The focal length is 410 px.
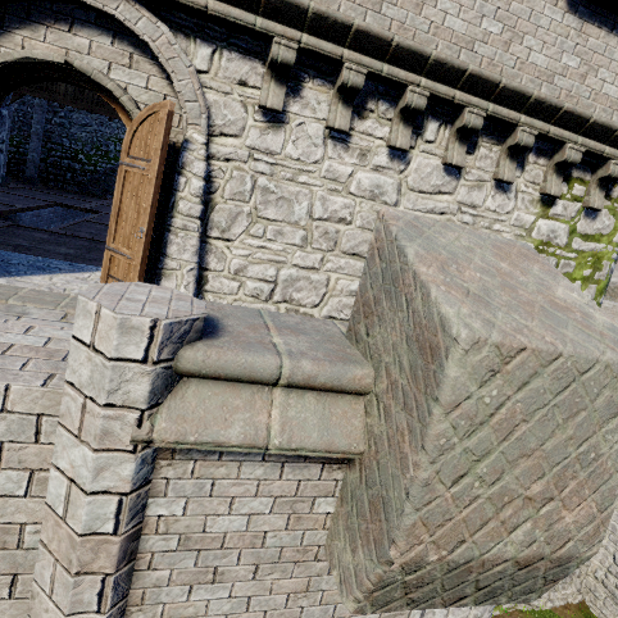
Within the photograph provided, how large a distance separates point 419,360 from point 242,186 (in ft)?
14.3

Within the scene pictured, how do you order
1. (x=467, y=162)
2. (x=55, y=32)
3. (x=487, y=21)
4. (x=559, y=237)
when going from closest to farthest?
(x=55, y=32)
(x=487, y=21)
(x=467, y=162)
(x=559, y=237)

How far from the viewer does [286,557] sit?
282 cm

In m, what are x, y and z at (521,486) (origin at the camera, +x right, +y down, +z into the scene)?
(1.09, 0.90, 2.22)

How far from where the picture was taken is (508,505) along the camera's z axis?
2.23 metres

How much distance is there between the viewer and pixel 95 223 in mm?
12141

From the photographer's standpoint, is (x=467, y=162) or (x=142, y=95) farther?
(x=467, y=162)

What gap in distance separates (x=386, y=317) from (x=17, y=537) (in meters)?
2.71

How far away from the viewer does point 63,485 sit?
2278 mm

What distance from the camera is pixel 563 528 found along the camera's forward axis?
2.39 meters

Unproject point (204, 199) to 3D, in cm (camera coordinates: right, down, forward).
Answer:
(-144, -152, 551)

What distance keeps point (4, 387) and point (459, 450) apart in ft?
8.34

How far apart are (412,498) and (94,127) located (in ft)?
77.6

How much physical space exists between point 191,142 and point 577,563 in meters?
5.50

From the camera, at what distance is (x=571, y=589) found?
2294 cm

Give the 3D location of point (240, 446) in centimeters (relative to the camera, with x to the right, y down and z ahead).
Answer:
(-38, 74, 232)

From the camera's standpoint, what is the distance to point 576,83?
6.14 meters

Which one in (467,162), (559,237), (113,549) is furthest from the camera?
(559,237)

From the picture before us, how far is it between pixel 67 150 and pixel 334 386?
2317 cm

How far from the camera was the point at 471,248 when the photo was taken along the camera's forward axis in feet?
9.01

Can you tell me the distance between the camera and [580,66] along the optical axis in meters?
6.07

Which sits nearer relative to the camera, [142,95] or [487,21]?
[142,95]

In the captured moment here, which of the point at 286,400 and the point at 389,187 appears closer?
the point at 286,400
